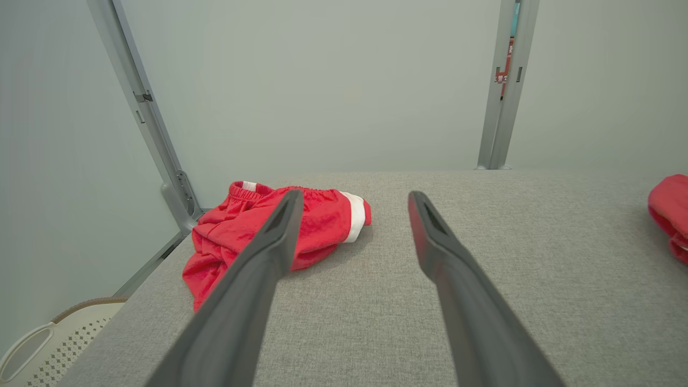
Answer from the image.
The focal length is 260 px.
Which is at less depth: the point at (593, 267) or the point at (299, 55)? point at (593, 267)
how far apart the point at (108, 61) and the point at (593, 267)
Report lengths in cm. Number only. 94.6
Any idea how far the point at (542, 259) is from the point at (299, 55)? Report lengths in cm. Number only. 64.9
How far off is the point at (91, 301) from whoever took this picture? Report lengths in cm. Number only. 51.4
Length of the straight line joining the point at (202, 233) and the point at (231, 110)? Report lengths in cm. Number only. 54.3
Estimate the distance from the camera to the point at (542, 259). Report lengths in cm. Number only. 25.0
